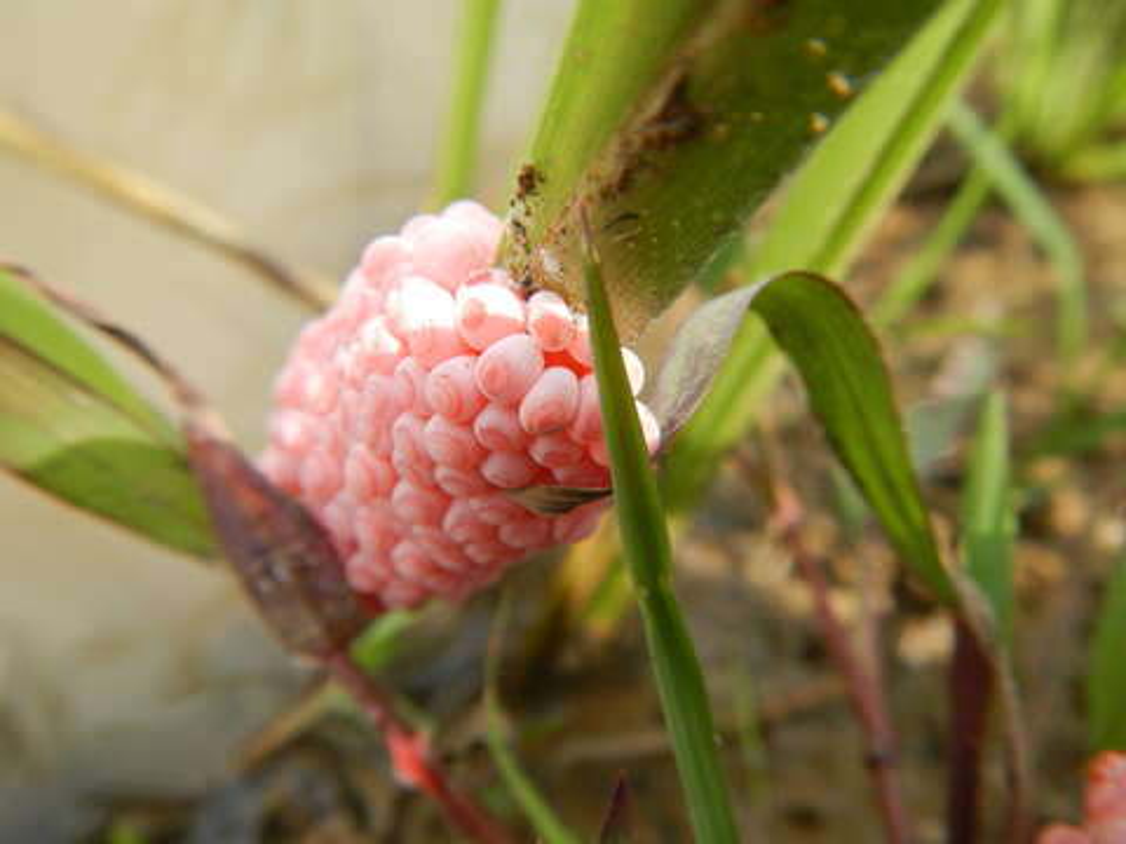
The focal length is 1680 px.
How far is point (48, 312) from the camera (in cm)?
8.8
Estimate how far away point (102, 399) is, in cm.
9.1
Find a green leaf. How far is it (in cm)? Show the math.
Pixel: (829, 390)
Opposite edges: (721, 296), (951, 596)
Span in the image = sqrt((951 - 721)**2 + (596 - 296)**2) = 378 px
Real span ~ 1.9 cm
Depth = focal length * real span / span in the image = 1680 * 1.9 / 378 = 8.4 cm
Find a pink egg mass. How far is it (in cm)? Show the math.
Pixel: (439, 413)
Opposite edges: (411, 606), (467, 202)
Span in the image = sqrt((467 - 411)**2 + (606 - 202)**2) = 408 px
Real span ~ 1.9 cm
Depth = focal length * real span / span in the image = 1680 * 1.9 / 408 = 7.8 cm
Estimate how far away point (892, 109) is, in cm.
9.5
